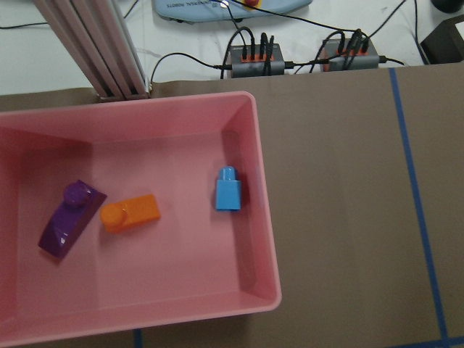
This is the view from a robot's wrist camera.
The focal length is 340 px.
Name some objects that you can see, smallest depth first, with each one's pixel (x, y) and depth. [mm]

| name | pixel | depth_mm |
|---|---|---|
| orange toy block | [116, 217] | 396 |
| purple toy block | [81, 201] | 396 |
| blue toy block | [228, 197] | 429 |
| pink plastic bin | [210, 254] | 441 |
| black box | [445, 44] | 602 |

